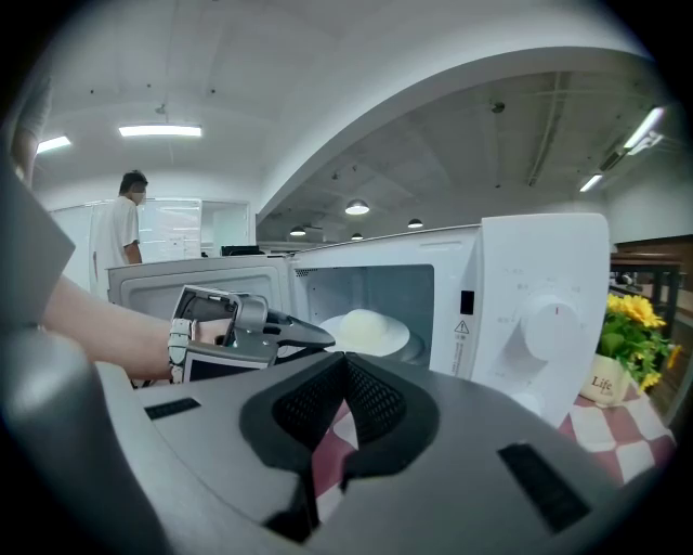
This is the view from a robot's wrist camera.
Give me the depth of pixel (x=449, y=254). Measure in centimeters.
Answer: 13.7 centimeters
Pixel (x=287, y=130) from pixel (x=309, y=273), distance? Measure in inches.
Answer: 110.1 inches
